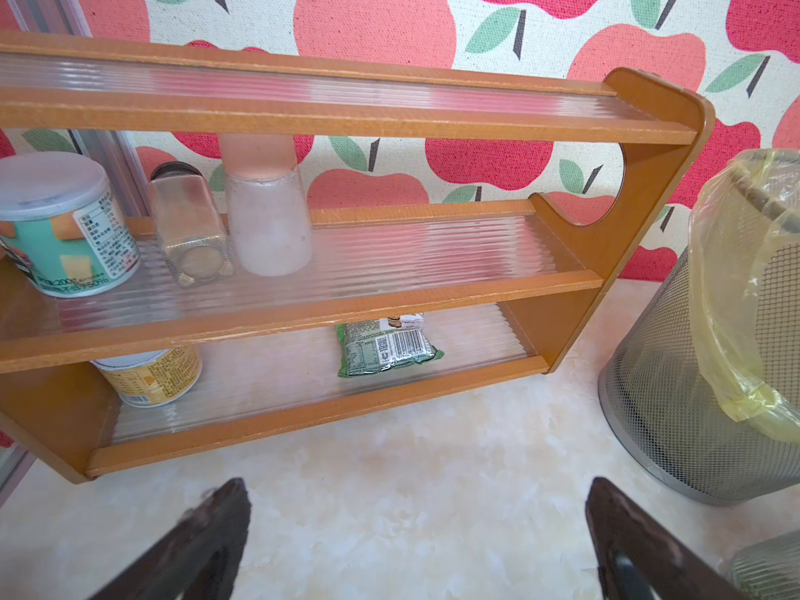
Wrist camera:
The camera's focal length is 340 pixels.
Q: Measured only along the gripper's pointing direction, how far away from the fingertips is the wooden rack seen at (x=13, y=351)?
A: ~4.2 in
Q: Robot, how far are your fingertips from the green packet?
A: ~11.9 in
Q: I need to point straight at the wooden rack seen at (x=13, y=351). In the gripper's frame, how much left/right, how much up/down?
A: Left 9.5 in; down 1.2 in
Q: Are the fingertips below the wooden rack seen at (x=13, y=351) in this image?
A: Yes
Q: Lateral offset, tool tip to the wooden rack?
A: Left 9.5 in
